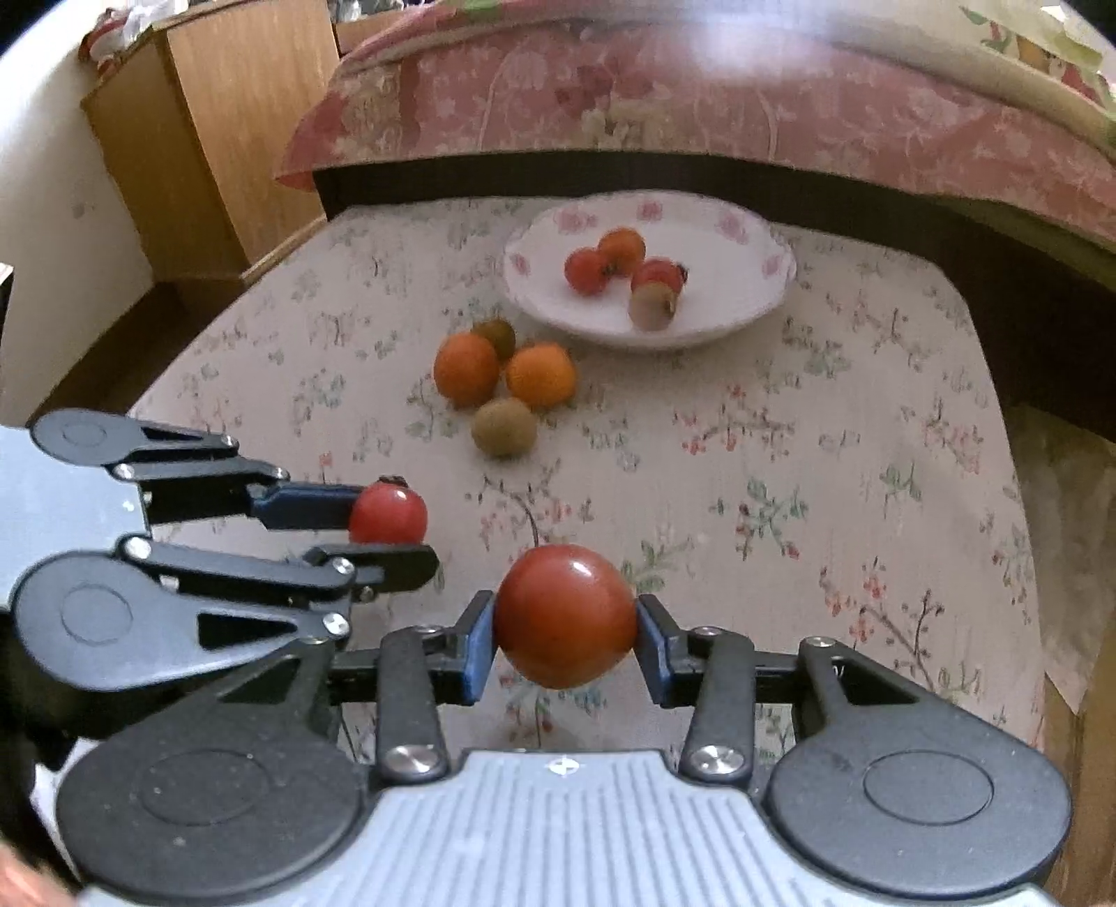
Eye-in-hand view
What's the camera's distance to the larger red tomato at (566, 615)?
~12.6 centimetres.
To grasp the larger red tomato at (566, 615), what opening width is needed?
~3.7 centimetres.
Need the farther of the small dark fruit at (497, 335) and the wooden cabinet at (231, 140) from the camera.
The wooden cabinet.
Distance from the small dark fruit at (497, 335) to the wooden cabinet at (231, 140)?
~77.5 centimetres.
